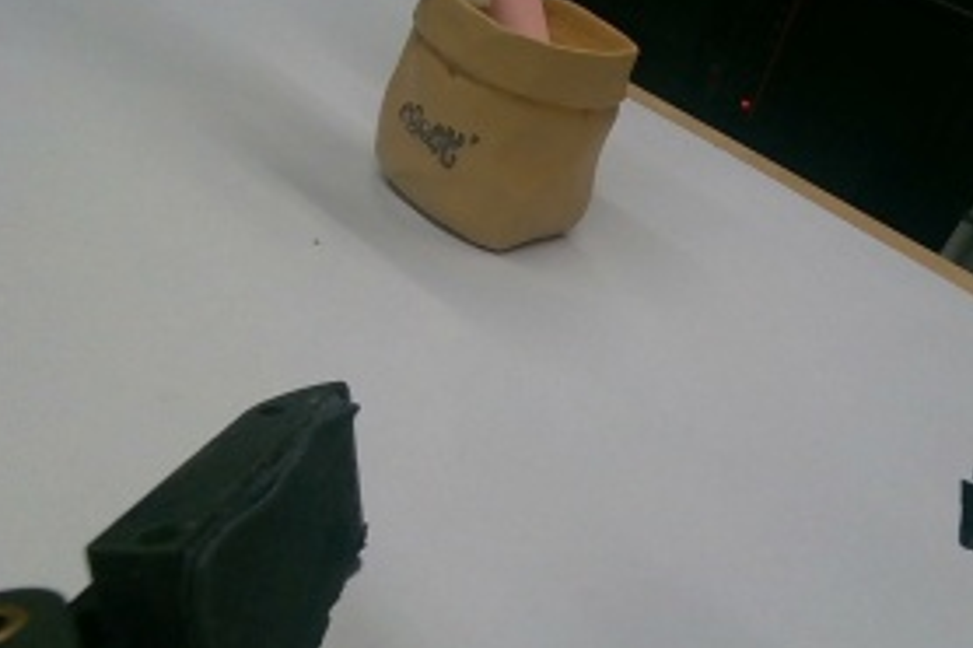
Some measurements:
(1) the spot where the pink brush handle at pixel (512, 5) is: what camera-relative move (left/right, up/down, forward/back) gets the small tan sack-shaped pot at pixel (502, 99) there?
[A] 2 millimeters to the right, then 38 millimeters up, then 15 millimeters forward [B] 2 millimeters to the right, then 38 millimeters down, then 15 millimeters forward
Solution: A
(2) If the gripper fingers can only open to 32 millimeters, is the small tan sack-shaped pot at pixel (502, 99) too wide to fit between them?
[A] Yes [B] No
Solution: A
